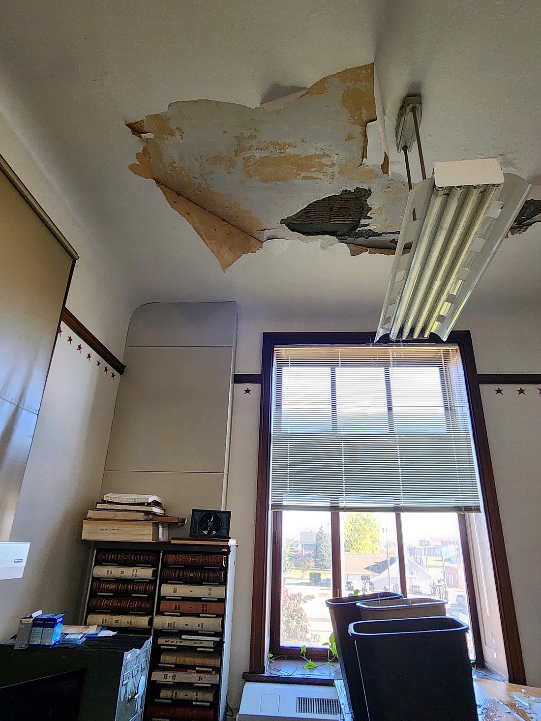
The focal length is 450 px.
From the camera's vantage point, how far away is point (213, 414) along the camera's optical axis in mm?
3869

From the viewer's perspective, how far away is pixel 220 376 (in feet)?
13.1

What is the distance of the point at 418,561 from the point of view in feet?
11.9

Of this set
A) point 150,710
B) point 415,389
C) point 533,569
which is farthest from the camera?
point 415,389

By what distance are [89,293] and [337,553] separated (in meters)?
2.84

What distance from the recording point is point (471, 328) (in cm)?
423

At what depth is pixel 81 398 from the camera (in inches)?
130

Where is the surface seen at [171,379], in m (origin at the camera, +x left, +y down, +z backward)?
(0.88, 0.17, -4.02)

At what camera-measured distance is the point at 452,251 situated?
2199mm

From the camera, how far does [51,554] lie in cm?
286

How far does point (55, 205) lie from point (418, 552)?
3697 millimetres

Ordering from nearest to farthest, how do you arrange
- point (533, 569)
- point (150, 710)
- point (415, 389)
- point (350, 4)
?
point (350, 4)
point (150, 710)
point (533, 569)
point (415, 389)

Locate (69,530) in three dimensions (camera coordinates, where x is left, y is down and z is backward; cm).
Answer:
(137, 116, -307)

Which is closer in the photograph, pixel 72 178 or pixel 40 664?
pixel 40 664

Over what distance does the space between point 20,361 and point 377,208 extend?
2.34 meters

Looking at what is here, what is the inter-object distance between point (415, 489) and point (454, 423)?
0.68 metres

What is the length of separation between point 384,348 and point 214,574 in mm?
2439

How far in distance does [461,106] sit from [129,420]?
3.25 m

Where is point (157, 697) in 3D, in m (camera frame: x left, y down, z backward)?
(0.69, 2.07, -2.76)

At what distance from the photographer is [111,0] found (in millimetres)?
1889

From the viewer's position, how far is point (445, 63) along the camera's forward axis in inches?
81.7

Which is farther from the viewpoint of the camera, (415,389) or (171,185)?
(415,389)

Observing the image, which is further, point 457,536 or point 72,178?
point 457,536
